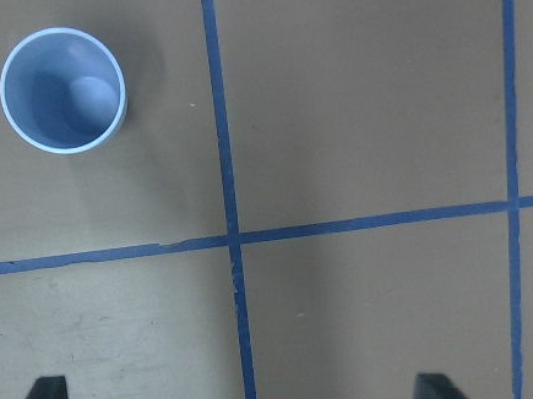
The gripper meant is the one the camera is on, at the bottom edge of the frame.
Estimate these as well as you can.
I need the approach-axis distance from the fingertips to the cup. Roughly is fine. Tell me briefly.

About 31 cm.

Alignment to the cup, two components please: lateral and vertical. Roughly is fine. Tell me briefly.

Correction is 13 cm left and 11 cm up.

